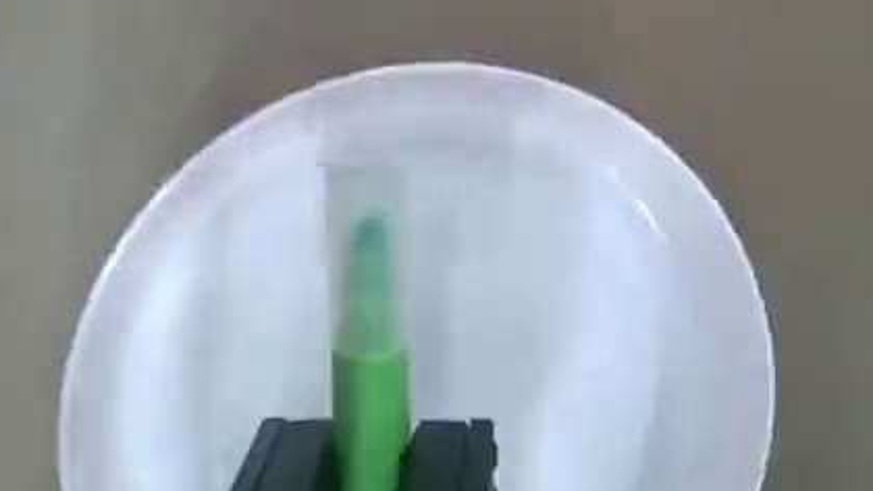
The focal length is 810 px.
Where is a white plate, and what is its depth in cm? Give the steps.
Pixel: (585, 304)
Edge pixels: (82, 320), (766, 323)
Apparent size = √((766 − 82)² + (323 − 320)²) = 684 px
Physical size ≈ 17.6 cm
Distance from the camera = focal length × physical size ÷ apparent size = 810 × 17.6 ÷ 684 = 20.8 cm
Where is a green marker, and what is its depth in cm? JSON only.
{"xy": [371, 408], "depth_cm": 14.2}
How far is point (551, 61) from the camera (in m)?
0.219
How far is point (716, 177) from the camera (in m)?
0.230
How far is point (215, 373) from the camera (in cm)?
20.1
